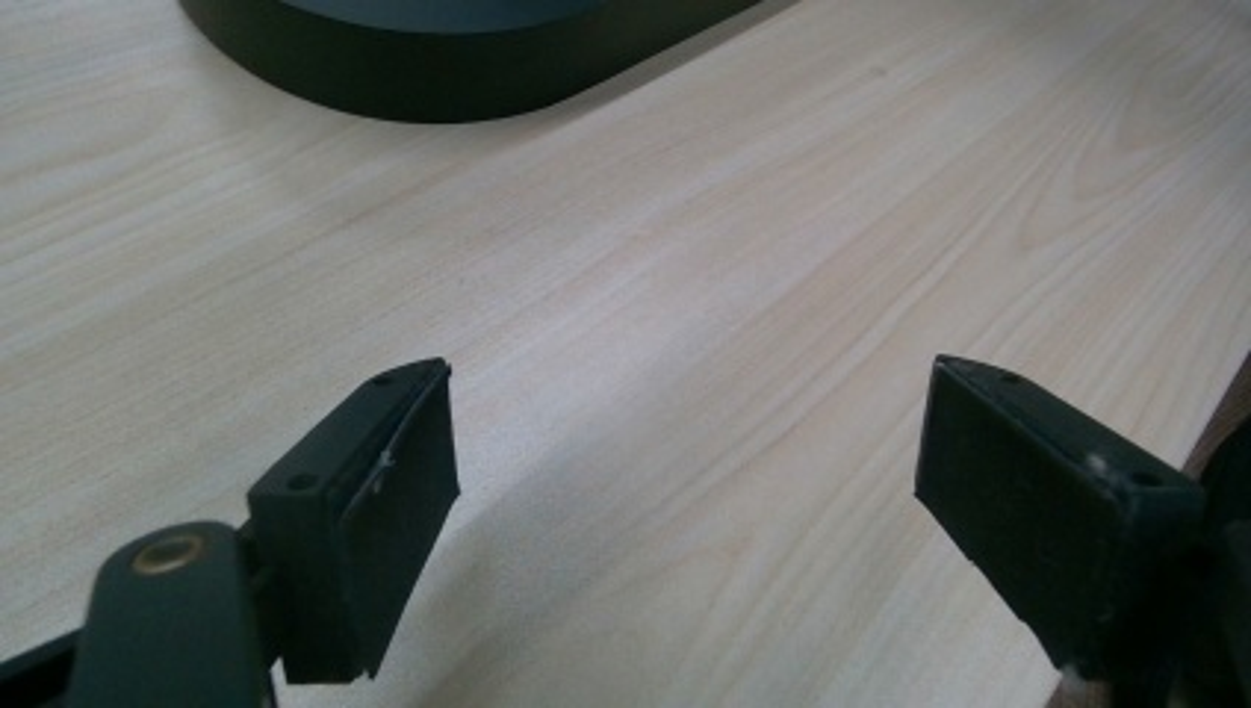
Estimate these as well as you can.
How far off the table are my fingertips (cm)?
The tool tip's height over the table is 3.7 cm.

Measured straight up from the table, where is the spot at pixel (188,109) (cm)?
The spot at pixel (188,109) is 0.0 cm above the table.

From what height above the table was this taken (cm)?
The camera is 13.7 cm above the table.

